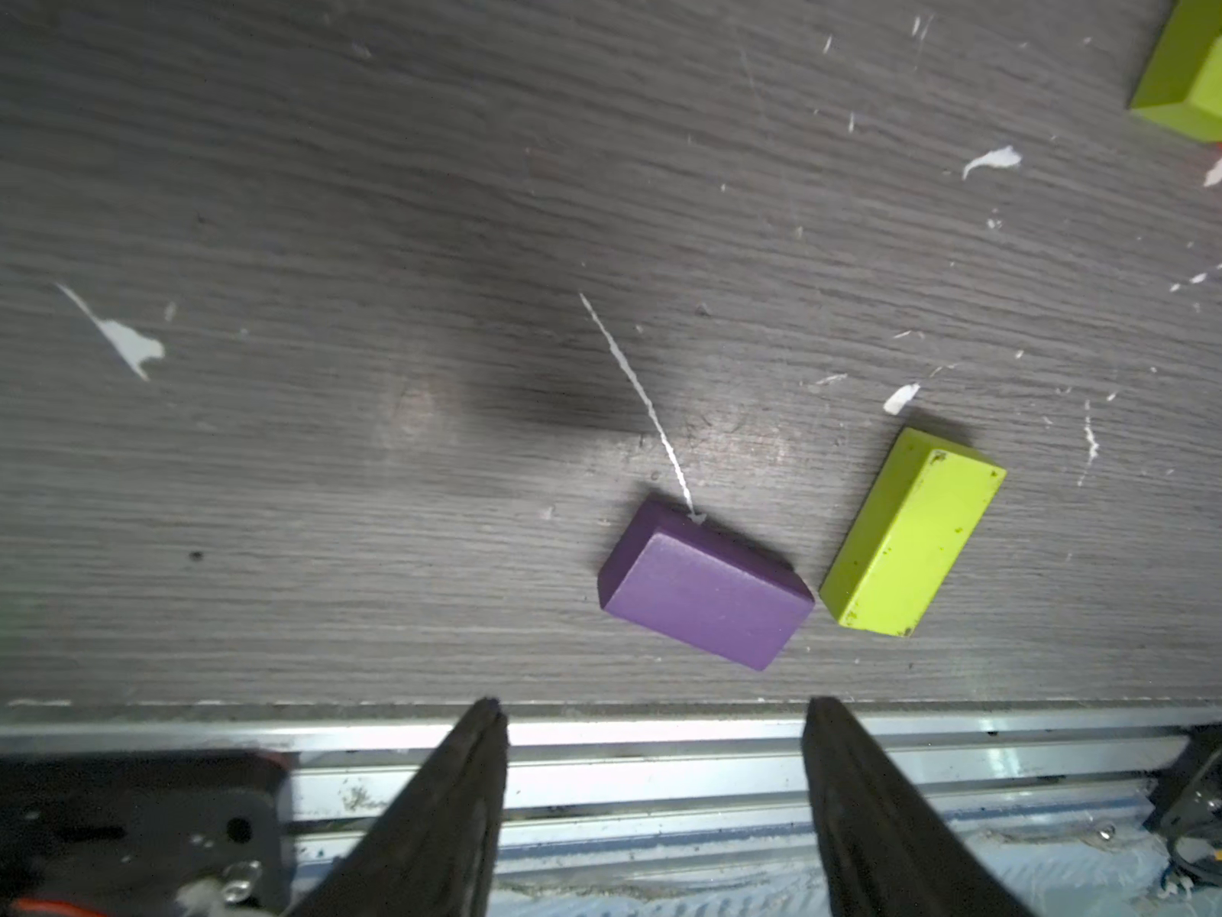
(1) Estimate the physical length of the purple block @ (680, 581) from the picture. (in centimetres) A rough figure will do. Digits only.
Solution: 6
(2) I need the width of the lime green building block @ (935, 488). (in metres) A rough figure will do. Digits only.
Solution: 0.03
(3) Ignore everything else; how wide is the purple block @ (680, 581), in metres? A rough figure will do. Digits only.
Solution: 0.03
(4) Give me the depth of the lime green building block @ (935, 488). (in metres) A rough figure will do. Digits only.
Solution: 0.15
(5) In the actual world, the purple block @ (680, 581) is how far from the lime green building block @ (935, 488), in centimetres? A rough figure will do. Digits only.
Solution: 8
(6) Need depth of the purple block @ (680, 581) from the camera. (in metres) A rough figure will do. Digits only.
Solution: 0.14
